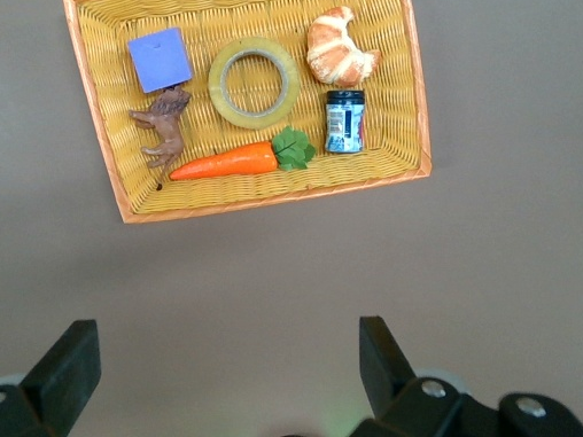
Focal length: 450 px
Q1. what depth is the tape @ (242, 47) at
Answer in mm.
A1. 566

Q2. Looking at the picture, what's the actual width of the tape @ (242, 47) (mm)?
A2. 117

